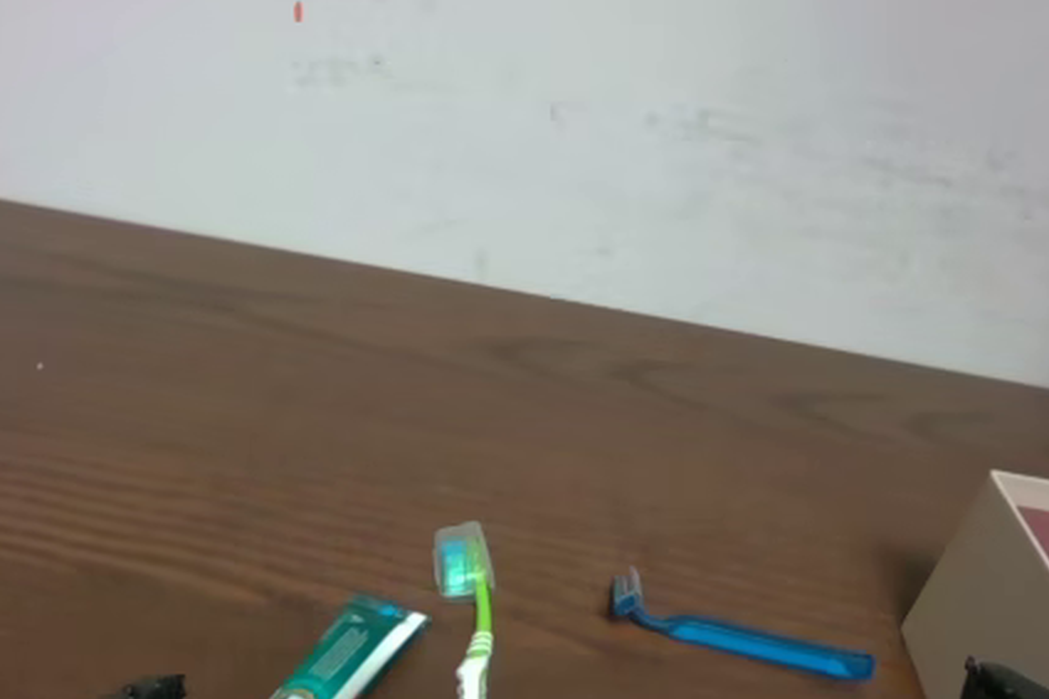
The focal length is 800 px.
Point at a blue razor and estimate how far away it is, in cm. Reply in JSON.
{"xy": [810, 658], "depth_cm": 33.0}
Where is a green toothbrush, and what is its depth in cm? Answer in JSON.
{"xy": [465, 576], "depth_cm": 33.2}
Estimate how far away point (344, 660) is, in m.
0.280
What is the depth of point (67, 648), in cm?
28.1
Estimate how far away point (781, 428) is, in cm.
50.8
